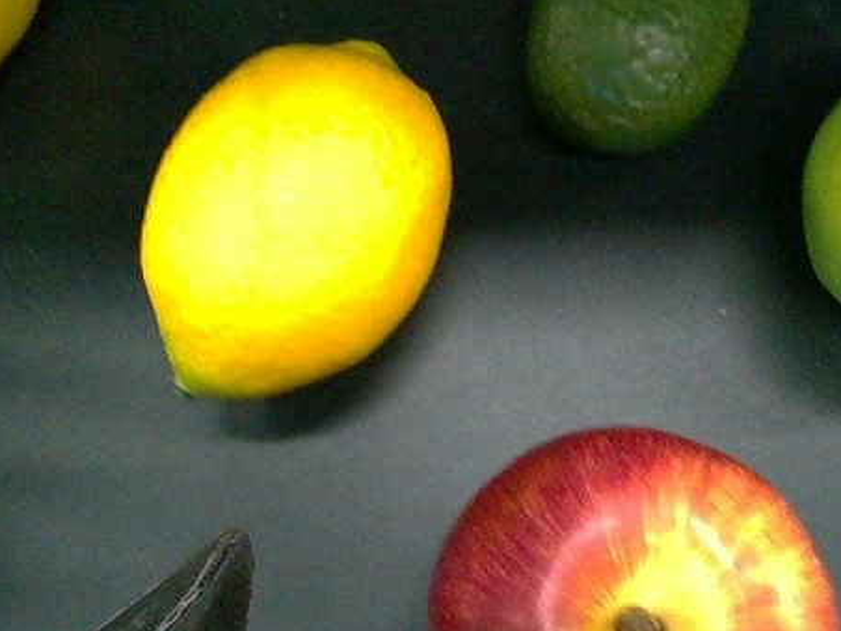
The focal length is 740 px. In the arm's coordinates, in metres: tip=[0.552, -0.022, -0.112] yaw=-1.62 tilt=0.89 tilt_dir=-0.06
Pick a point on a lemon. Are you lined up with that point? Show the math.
Lemon: pixel (298, 216)
Where the gripper would land if lowered straight down: (529, 581)
Offset right in the image ≈ -0.047 m
Offset up in the image ≈ 0.073 m
Image right, in the arm's axes = (cos(yaw), sin(yaw)) = (cos(-1.62), sin(-1.62)) = (-0.049, -0.999)
Image up, in the arm's axes = (-sin(yaw), cos(yaw)) = (0.999, -0.049)
Move = offset right * image right + offset up * image up = -0.047 * (-0.049, -0.999) + 0.073 * (0.999, -0.049) = (0.075, 0.043) m
New position = tip + move = (0.552, -0.022) + (0.075, 0.043) = (0.627, 0.021) m
Length of the move = sqrt(0.075^2 + 0.043^2) = 0.086 m
Lined up (within 0.02 m)? 0.086 >= 0.02, so no
